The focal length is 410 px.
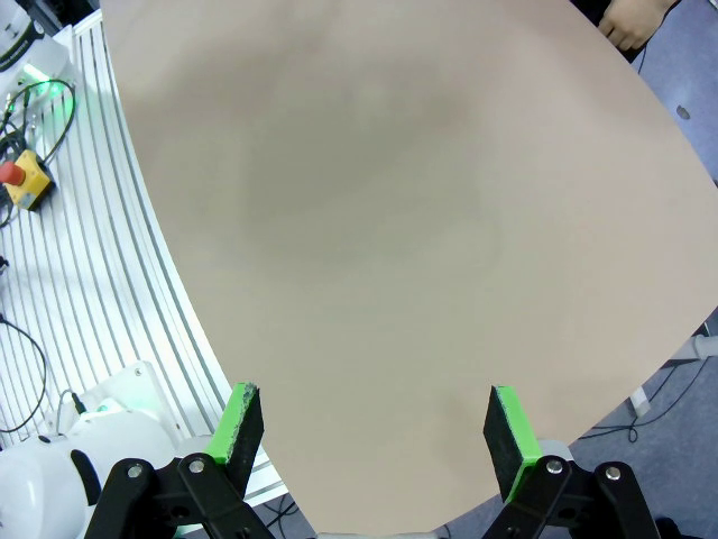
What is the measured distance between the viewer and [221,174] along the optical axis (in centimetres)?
38.8

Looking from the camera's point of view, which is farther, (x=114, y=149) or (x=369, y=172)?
(x=114, y=149)

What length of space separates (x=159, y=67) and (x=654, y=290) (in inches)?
24.75

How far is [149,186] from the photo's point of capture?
39.1 centimetres

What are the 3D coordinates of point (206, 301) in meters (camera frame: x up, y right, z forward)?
(-0.022, -0.144, 0.364)

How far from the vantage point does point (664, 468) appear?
1.072m

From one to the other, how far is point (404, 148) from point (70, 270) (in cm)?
54.3

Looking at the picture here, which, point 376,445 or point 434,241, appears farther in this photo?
point 434,241

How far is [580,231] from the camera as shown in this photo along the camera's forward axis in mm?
359

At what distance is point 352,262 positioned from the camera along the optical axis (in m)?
0.364

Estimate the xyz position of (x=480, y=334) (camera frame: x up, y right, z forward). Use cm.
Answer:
(-4.9, 10.6, 34.7)

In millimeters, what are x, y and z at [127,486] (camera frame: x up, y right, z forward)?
(-50, -56, 78)

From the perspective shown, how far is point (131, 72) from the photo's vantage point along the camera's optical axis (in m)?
0.427

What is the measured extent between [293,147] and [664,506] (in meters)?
1.698

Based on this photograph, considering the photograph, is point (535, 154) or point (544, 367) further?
point (535, 154)

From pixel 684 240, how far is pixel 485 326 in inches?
10.47

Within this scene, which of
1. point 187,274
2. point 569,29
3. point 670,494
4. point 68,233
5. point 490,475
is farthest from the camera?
point 670,494

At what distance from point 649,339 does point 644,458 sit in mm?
1184

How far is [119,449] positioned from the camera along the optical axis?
380 mm

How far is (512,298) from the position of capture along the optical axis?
1.153 ft

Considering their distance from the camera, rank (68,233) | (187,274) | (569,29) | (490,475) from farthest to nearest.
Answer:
(68,233)
(569,29)
(187,274)
(490,475)

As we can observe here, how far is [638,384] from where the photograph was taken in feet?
1.078

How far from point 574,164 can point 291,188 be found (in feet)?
0.956
